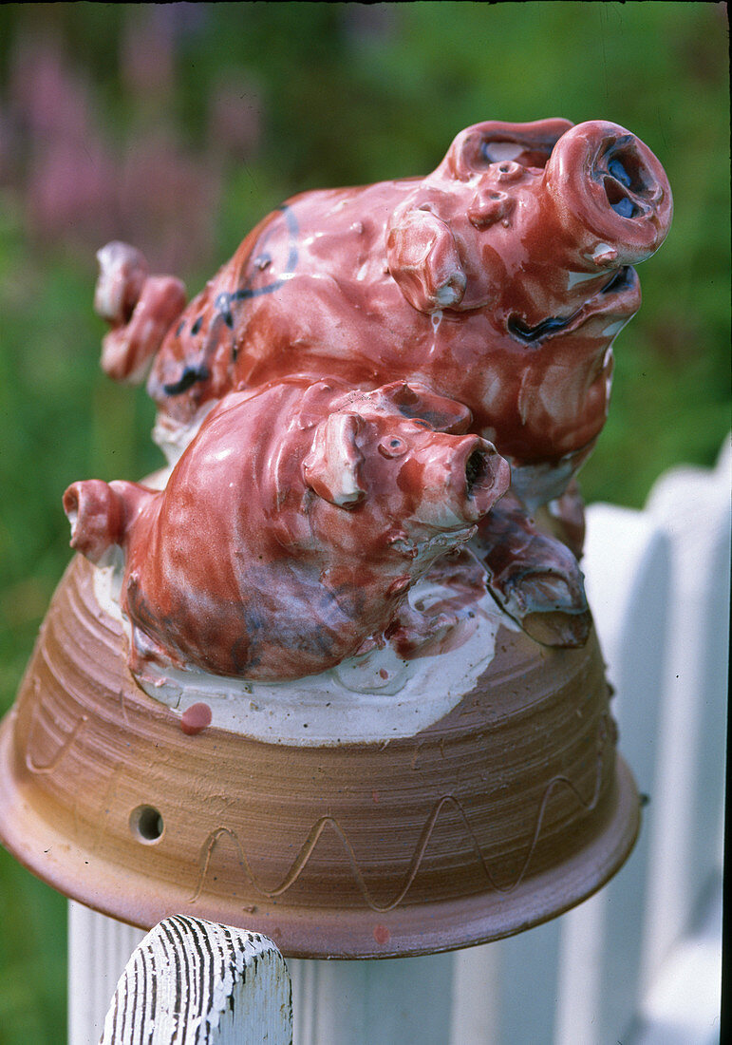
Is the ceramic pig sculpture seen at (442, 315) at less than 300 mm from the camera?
No
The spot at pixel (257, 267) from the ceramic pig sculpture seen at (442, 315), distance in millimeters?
78
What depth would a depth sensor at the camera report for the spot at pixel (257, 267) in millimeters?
678
